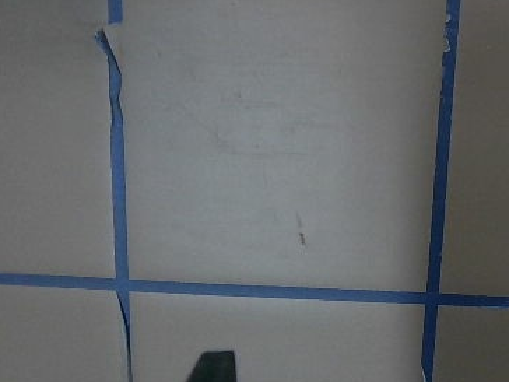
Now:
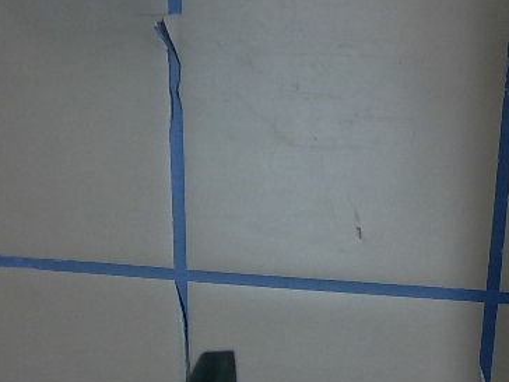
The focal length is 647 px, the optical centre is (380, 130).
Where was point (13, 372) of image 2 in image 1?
out of view
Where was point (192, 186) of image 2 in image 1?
[133, 196]
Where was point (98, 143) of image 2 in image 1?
[36, 153]
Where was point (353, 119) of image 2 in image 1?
[294, 127]
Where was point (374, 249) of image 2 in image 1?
[316, 255]
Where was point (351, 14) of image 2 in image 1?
[291, 24]
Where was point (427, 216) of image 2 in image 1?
[367, 220]
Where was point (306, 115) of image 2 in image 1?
[248, 123]
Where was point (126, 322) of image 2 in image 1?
[65, 336]
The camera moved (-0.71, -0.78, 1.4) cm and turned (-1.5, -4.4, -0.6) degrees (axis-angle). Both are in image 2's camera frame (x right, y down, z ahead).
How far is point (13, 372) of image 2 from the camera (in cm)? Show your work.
Match in image 1: out of view, so can't triangulate
Estimated depth: about 54.5 cm
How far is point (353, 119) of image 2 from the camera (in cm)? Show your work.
Match in image 1: (294, 127)
Lens distortion: small
Corrected for the turn = (294, 127) rotated by (1.5, 4.4, 0.6) degrees = (344, 109)
Disparity in y = 109 - 119 = -10 px
Pixels from centre = 109 - 130 = -21 px
Depth = (focal length * move down - pixels from centre * move ahead) / disparity = (647 * (-0.78) - (-21) * 1.4) / (-10) = (-504.66 - (-29.4)) / (-10) = -475.26 / (-10) = 47.5 cm
